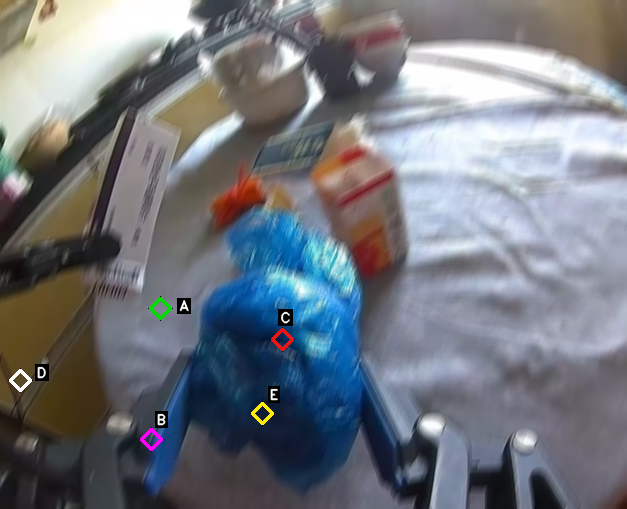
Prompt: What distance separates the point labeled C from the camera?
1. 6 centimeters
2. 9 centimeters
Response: 2

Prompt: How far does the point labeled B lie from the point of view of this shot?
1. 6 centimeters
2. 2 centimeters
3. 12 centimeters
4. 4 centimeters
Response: 1

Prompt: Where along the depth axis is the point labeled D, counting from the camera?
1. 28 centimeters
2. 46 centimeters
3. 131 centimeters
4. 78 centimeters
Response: 2

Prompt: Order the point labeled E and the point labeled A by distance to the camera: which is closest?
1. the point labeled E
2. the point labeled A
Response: 1

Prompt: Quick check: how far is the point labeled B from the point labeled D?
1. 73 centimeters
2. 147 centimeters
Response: 1

